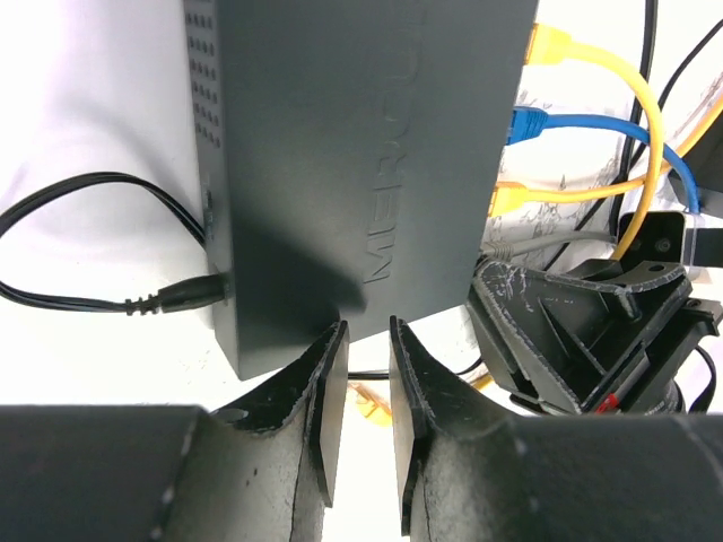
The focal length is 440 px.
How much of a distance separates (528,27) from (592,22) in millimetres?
79

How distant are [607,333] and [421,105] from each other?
16.1 cm

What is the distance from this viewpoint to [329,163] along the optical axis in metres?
0.117

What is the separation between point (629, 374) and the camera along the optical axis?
205mm

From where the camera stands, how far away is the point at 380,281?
0.152m

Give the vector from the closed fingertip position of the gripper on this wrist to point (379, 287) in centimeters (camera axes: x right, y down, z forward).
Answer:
(0.5, -1.4, 0.4)

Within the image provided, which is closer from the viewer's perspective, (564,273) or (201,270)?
(201,270)

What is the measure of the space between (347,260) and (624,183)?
0.627ft

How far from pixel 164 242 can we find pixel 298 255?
0.136 ft

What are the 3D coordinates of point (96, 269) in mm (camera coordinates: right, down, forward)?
(-77, -1, 124)

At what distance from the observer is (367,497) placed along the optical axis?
286mm

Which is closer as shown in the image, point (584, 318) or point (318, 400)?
point (318, 400)

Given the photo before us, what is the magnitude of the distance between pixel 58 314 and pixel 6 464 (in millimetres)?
111

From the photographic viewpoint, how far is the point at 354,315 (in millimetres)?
153

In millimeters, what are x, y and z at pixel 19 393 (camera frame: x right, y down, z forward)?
(-102, 35, 128)

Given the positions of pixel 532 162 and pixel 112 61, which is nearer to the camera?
pixel 112 61

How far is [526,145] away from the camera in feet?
0.670

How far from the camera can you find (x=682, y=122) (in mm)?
282

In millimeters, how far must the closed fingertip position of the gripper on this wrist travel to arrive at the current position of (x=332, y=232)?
38

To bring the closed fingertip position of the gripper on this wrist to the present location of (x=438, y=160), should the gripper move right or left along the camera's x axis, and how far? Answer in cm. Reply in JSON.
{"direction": "right", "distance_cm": 2.4}

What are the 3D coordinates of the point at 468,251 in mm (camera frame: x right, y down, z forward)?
(39, -9, 173)

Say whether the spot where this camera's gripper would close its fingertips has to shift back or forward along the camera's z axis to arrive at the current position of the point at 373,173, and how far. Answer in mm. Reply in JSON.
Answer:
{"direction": "back", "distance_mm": 22}

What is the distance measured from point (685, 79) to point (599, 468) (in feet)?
1.018

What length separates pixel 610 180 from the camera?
0.260 metres

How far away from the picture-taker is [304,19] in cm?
9.6

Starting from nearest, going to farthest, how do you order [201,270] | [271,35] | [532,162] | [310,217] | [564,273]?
[271,35] < [310,217] < [201,270] < [532,162] < [564,273]

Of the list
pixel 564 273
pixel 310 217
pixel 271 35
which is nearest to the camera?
pixel 271 35
